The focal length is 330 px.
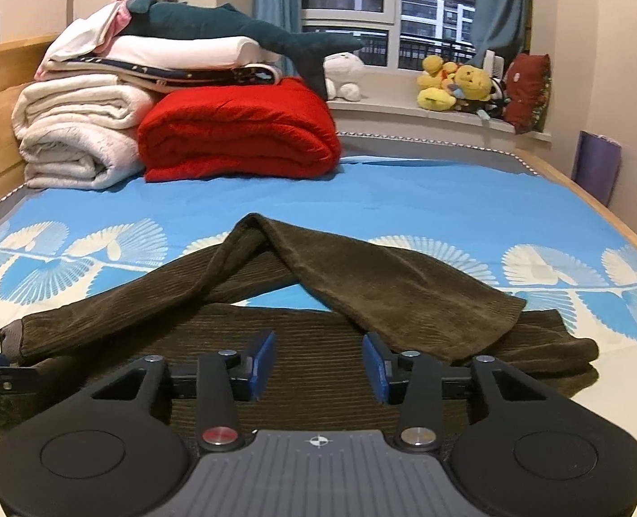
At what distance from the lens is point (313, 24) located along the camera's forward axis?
5.822ft

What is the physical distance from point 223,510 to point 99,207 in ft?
3.157

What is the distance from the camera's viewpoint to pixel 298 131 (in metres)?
0.823

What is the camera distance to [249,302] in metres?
0.501

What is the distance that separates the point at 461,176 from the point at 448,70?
26.89 inches

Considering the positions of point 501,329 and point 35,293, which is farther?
point 35,293

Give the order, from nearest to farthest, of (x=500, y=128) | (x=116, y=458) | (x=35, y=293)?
(x=116, y=458)
(x=35, y=293)
(x=500, y=128)

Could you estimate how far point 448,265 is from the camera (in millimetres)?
544

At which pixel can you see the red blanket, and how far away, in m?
[238,134], 0.821 m

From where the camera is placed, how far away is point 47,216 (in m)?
0.745

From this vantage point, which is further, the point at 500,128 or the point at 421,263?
the point at 500,128

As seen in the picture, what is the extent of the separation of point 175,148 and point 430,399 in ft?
3.154

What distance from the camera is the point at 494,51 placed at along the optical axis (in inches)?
56.45

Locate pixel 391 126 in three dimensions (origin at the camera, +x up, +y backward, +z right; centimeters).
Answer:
(54.6, -129.6, 30.0)

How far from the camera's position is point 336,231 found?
2.230ft

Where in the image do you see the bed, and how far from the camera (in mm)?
(413, 192), 868 mm

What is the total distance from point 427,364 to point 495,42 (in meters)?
2.053

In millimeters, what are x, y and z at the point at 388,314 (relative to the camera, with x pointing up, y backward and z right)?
(-77, -454, 96)

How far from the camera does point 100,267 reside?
553mm
